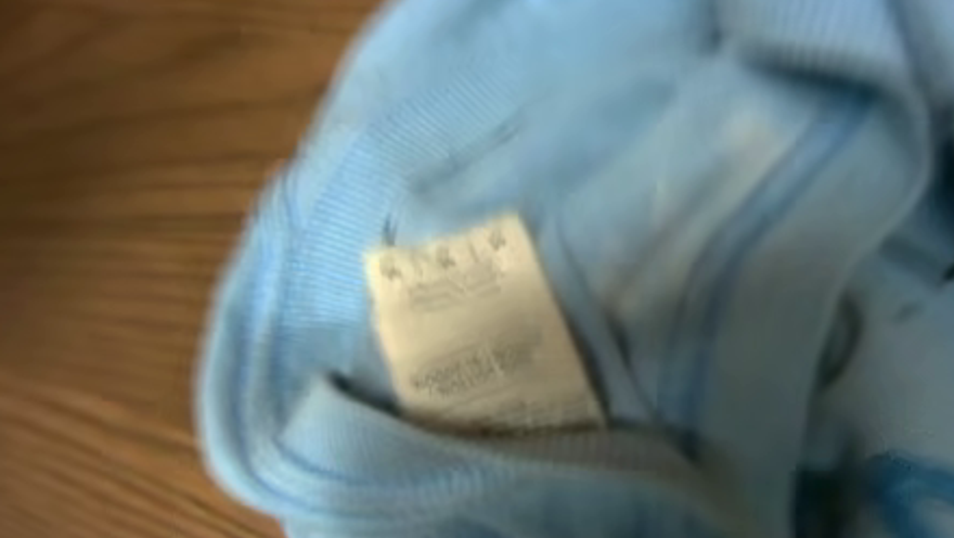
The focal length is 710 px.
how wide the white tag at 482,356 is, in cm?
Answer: approximately 4.1 cm
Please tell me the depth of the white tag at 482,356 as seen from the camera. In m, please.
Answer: approximately 0.162 m
